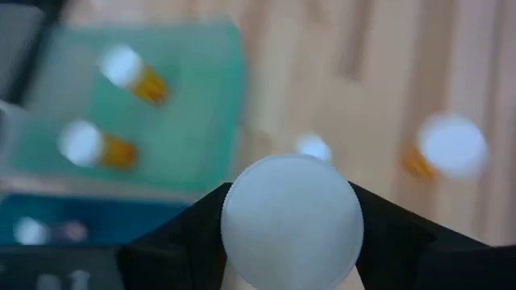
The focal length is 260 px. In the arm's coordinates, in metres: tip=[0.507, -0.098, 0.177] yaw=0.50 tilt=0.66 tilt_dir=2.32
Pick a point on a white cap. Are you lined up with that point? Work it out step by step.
White cap: pixel (292, 221)
Spot straight below the gripper: (284, 193)
Gap right in the picture: about 0.005 m
Gap up in the picture: about -0.013 m
Picture right, in the arm's axes = (cos(yaw), sin(yaw)) = (cos(0.50), sin(0.50)) = (0.878, 0.479)
Picture up, in the arm's axes = (-sin(yaw), cos(yaw)) = (-0.479, 0.878)
Move = gap right * picture right + gap up * picture up = 0.005 * (0.878, 0.479) + (-0.013) * (-0.479, 0.878) = (0.011, -0.009) m
New position = tip + move = (0.507, -0.098) + (0.011, -0.009) = (0.518, -0.107) m
Distance to move = sqrt(0.011^2 + (-0.009)^2) = 0.014 m
Lined up (within 0.02 m)? 0.014 < 0.02, so yes
